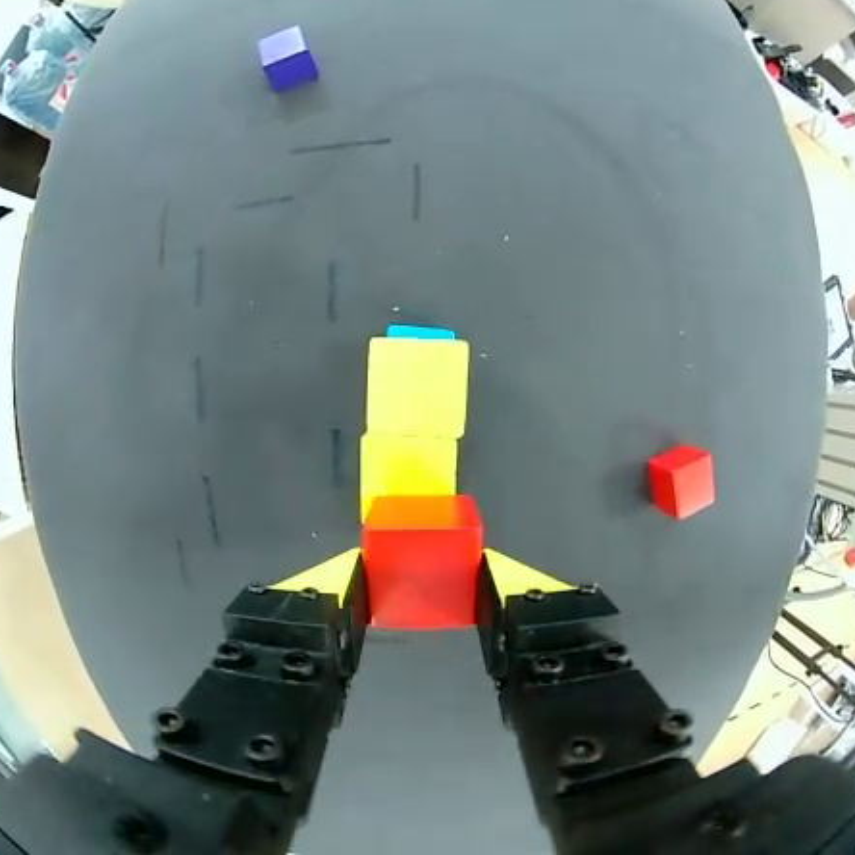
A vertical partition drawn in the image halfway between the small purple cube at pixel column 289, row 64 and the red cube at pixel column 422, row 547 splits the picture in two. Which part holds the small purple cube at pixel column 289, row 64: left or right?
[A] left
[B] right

[A]

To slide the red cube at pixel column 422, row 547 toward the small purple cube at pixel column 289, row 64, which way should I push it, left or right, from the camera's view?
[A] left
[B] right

[A]

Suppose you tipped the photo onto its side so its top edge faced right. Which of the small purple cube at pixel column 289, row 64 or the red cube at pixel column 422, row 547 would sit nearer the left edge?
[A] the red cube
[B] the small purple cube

[A]

